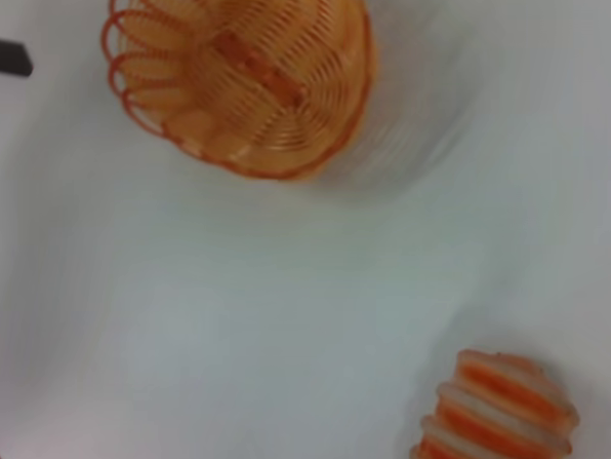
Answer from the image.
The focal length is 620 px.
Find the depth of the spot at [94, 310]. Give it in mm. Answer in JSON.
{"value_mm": 392}
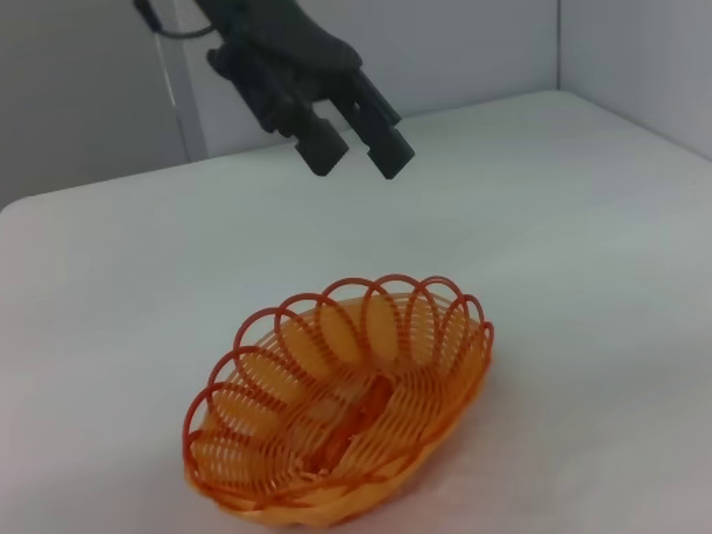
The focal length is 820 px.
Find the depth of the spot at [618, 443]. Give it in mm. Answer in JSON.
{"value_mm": 404}
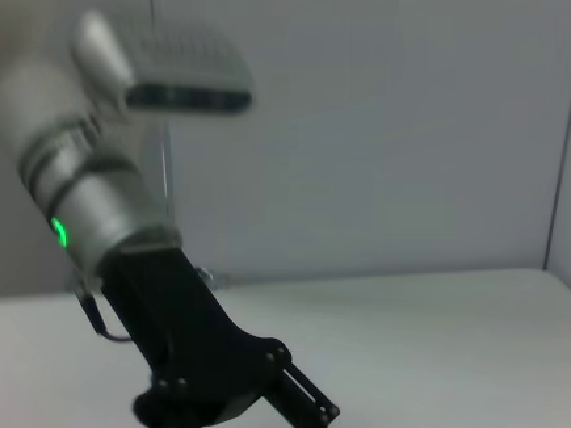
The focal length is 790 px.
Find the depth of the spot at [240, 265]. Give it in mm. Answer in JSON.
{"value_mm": 799}
